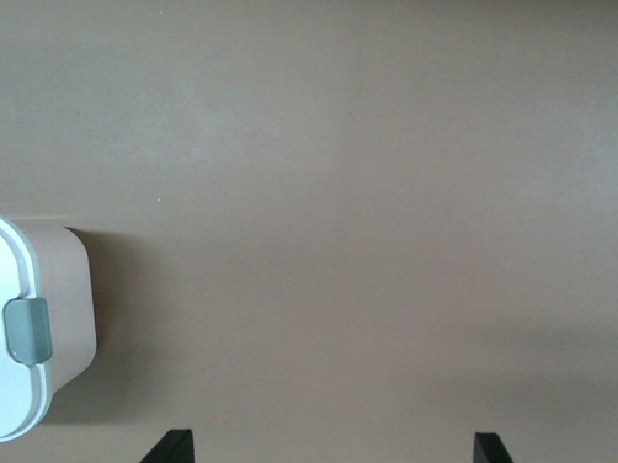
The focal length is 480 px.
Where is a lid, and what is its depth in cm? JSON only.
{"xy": [12, 342], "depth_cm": 46.1}
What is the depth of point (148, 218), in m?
0.594
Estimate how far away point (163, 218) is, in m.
0.594
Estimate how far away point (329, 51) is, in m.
0.563
